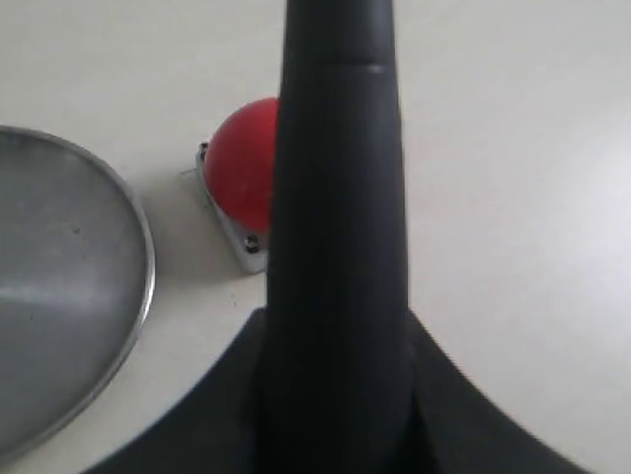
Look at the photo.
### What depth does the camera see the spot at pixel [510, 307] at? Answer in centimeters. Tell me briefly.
The spot at pixel [510, 307] appears at a camera distance of 37.2 cm.

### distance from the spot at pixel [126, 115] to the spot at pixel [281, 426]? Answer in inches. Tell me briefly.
The distance from the spot at pixel [126, 115] to the spot at pixel [281, 426] is 14.2 in.

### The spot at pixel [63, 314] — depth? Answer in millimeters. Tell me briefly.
The spot at pixel [63, 314] has a depth from the camera of 332 mm.

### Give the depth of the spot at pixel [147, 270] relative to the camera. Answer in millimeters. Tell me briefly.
In this image, the depth of the spot at pixel [147, 270] is roughly 335 mm.

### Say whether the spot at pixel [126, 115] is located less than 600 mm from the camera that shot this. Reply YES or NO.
YES.

